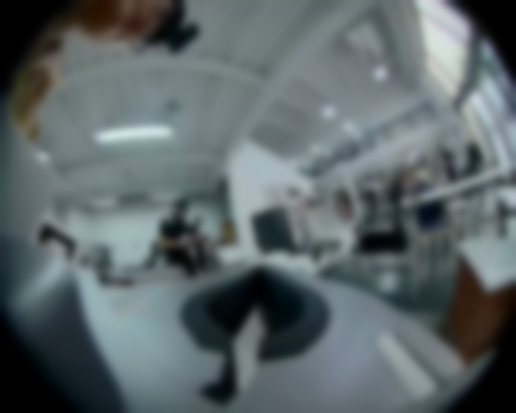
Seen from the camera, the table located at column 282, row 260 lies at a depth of 1.04 meters.
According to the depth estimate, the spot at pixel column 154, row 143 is 1.72 meters from the camera.
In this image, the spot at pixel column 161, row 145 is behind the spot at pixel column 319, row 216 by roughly 0.30 meters.
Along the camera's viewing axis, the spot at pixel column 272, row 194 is 3.45 meters out.
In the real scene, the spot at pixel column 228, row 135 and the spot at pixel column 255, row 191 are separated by 1.64 meters, point to point.
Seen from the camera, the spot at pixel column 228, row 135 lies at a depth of 2.08 meters.
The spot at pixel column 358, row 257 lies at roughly 0.81 meters from the camera.
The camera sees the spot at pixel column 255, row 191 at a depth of 3.33 meters.
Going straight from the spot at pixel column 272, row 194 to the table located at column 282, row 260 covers 2.54 meters.
